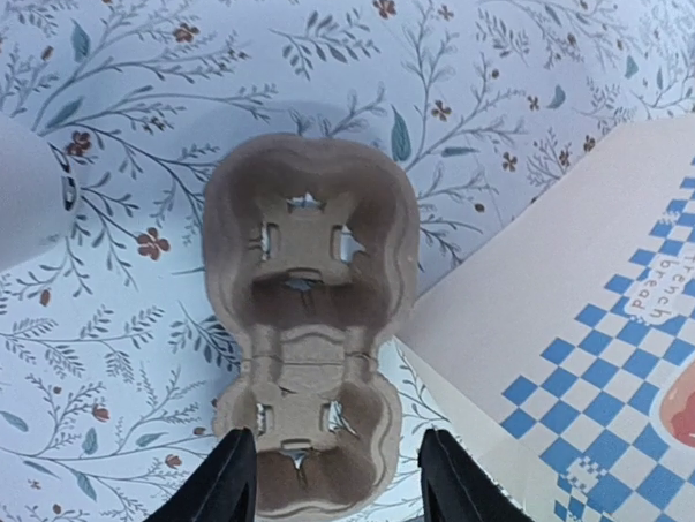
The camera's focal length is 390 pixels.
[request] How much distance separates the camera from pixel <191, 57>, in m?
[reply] 0.194 meters.
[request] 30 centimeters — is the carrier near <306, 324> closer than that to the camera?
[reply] Yes.
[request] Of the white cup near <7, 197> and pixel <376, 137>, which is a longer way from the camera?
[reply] Pixel <376, 137>.
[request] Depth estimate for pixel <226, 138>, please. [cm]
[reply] 20.6 centimeters.
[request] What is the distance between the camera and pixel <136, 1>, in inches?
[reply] 7.1 inches.
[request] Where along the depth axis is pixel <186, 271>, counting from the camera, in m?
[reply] 0.208 meters.
